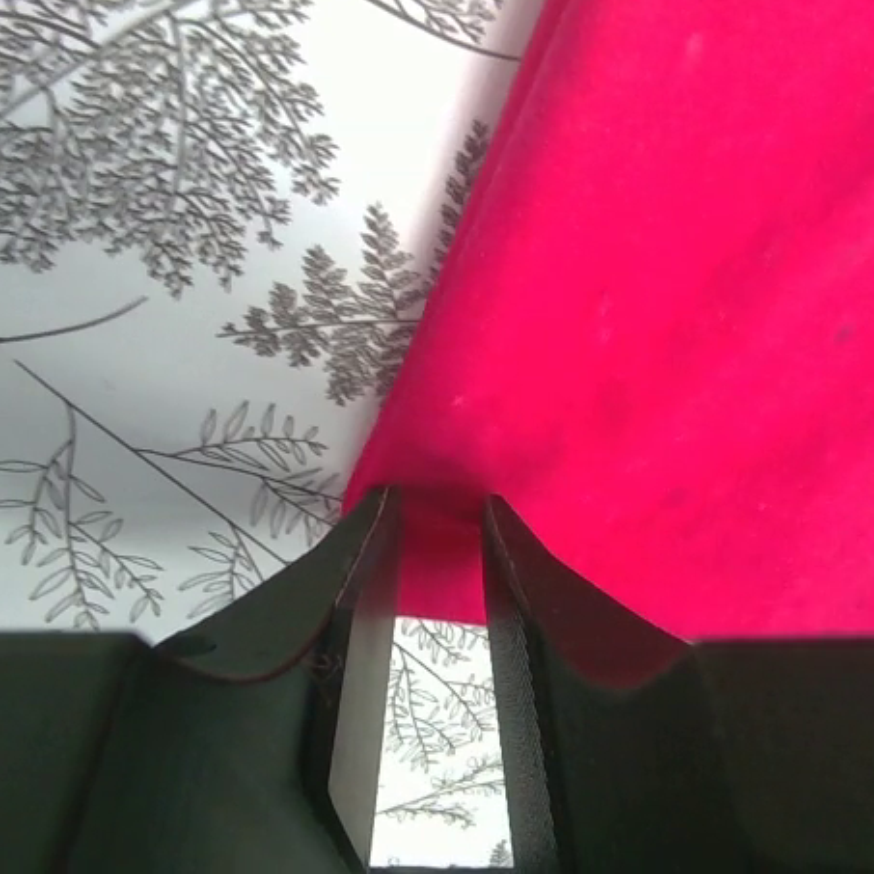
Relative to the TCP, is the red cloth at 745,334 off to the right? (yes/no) yes
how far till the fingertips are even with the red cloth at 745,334 For the fingertips to be even with the red cloth at 745,334, the arm must advance 2.9 centimetres.
